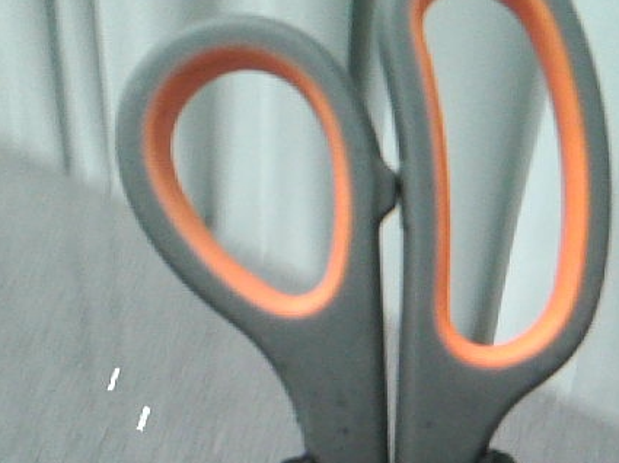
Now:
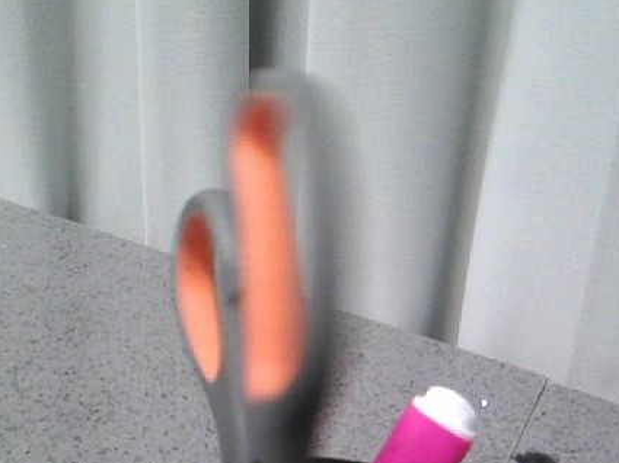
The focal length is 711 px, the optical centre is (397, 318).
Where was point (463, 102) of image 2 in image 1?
[507, 167]
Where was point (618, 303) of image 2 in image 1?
[616, 335]
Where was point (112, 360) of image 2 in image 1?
[239, 357]
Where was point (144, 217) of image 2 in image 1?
[262, 234]
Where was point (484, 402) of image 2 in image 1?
hidden
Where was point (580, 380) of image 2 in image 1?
[586, 389]
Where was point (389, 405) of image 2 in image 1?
hidden
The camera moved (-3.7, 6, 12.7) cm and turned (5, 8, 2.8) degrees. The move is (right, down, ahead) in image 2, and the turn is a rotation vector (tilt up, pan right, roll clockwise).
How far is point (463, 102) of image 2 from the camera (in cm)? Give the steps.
Same point in image 1: (507, 167)
Lens distortion: small
Without the rotation = (507, 167) rotated by (-5, -8, -2.8) degrees = (400, 230)
Parallax in y = 230 - 102 = 128 px
Pixels from centre = 230 - 318 = -88 px
Depth = (focal length * move down - pixels from centre * move ahead) / parallax = (711 * 6 - (-88) * 12.7) / 128 = (4266 - (-1117.6)) / 128 = 5383.6 / 128 = 42.1 cm
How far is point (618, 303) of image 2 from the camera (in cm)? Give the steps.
Same point in image 1: (616, 335)
Lens distortion: small
Without the rotation = (616, 335) rotated by (-5, -8, -2.8) degrees = (514, 388)
Parallax in x = 514 - 618 = -104 px
Pixels from centre = 514 - 397 = 117 px
Depth = (focal length * move right - pixels from centre * move ahead) / parallax = (711 * (-3.7) - 117 * 12.7) / (-104) = (-2630.7 - 1485.9) / (-104) = -4116.6 / (-104) = 39.6 cm
